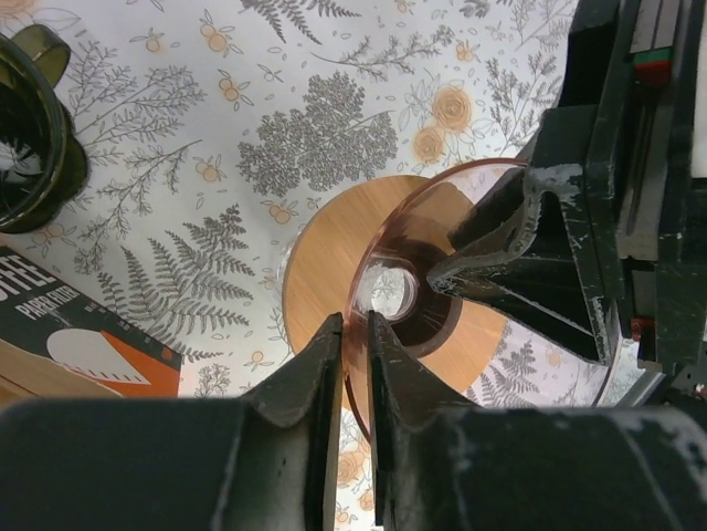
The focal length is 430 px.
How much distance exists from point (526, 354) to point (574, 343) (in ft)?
0.92

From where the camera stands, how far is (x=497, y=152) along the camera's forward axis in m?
0.40

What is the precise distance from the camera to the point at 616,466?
0.101ft

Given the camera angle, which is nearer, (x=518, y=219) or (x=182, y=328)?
(x=518, y=219)

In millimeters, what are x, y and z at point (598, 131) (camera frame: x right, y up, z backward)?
(47, 27, -85)

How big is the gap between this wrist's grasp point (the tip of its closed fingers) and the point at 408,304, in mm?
85

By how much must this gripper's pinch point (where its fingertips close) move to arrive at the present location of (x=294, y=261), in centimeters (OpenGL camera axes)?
(-2.8, 2.2, -4.6)

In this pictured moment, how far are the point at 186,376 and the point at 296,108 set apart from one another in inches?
8.51

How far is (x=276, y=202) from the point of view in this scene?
13.00 inches

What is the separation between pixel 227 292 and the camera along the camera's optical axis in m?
0.32

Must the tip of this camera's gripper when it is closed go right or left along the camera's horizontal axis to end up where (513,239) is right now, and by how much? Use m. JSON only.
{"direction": "right", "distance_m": 0.048}

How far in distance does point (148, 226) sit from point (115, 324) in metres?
0.07

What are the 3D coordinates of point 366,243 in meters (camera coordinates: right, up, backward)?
(0.003, 0.011, -0.203)

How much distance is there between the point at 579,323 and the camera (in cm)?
14.5

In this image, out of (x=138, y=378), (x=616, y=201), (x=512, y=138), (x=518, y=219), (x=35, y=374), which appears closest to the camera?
(x=616, y=201)

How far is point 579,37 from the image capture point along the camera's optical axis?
108 mm

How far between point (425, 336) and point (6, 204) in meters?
0.27

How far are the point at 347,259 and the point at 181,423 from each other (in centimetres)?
16.8

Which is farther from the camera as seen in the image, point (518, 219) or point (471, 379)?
point (471, 379)

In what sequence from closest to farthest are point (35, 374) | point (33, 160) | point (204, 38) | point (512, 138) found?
point (35, 374), point (33, 160), point (204, 38), point (512, 138)

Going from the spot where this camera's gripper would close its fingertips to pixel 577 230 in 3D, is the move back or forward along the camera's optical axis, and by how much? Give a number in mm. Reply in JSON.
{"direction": "back", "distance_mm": 54}

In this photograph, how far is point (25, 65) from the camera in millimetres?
201

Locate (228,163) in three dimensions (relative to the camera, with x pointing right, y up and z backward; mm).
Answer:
(-97, 76, -316)

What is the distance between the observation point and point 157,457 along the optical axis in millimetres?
31

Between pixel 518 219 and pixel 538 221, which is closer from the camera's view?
pixel 538 221

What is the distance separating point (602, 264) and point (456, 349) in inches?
5.23

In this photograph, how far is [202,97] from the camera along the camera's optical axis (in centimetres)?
30.8
